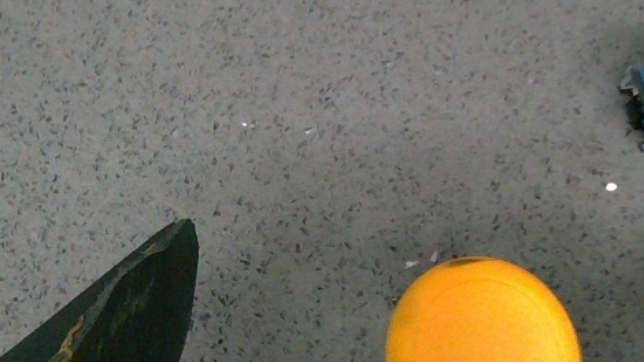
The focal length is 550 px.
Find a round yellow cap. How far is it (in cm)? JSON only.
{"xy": [484, 348], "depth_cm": 10.0}
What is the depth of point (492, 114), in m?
0.207
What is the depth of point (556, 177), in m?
0.196
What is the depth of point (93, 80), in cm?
21.6
